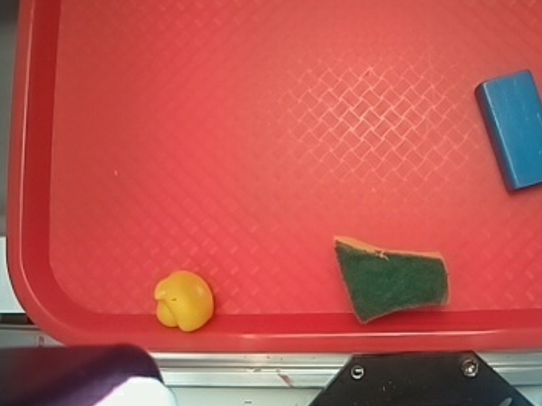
gripper opening for the yellow duck (millimeters): 29
dist the yellow duck located at x=187, y=302 to the red tray located at x=257, y=49 (millimeters): 154
depth at the red tray (millimeters): 306
